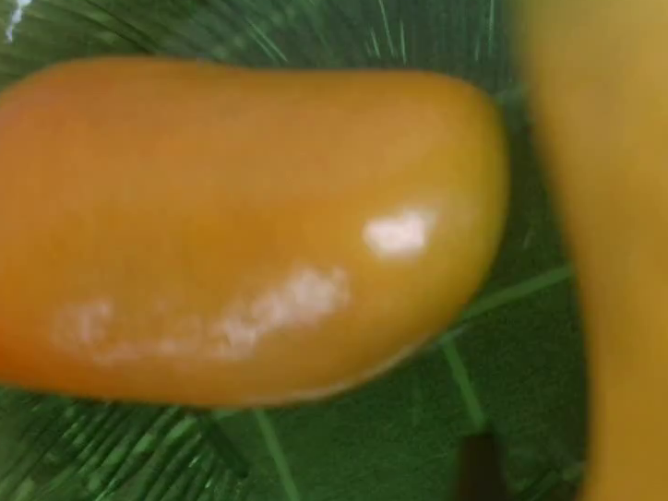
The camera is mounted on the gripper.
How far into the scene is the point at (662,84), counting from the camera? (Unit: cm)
The camera sees the point at (662,84) at a depth of 12.3 centimeters.
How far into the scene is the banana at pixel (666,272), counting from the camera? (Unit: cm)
The camera sees the banana at pixel (666,272) at a depth of 12.2 centimeters.
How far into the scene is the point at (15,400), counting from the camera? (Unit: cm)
The camera sees the point at (15,400) at a depth of 21.6 centimeters.
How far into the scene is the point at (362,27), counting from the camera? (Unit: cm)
The camera sees the point at (362,27) at a depth of 19.6 centimeters.
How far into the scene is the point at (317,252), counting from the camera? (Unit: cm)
The camera sees the point at (317,252) at a depth of 14.4 centimeters.
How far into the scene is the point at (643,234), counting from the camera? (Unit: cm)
The camera sees the point at (643,234) at a depth of 12.4 centimeters.
